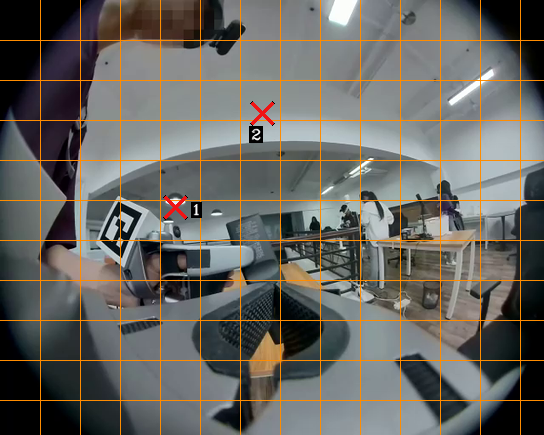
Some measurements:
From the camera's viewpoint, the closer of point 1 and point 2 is point 2.
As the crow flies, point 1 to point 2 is 7.14 metres.
